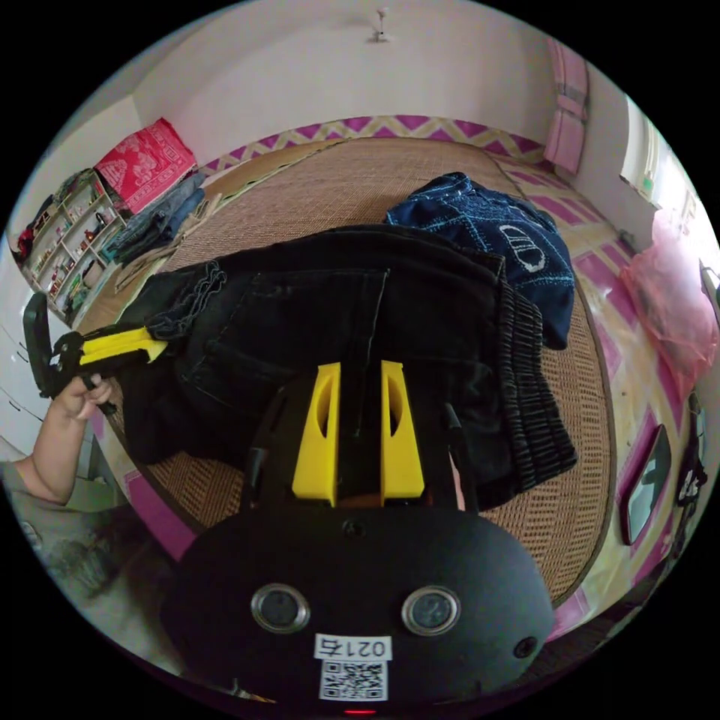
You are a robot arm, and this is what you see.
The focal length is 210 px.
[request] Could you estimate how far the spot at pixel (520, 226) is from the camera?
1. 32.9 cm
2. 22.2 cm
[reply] 2
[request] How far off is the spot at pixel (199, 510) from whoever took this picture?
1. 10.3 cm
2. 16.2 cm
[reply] 2
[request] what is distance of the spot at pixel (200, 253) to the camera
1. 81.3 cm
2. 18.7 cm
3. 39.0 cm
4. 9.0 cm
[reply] 3
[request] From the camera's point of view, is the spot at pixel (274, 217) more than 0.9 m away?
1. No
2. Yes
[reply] 1
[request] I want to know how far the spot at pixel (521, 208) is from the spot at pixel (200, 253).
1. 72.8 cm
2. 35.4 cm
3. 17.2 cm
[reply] 1
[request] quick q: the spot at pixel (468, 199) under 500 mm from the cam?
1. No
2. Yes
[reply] 2
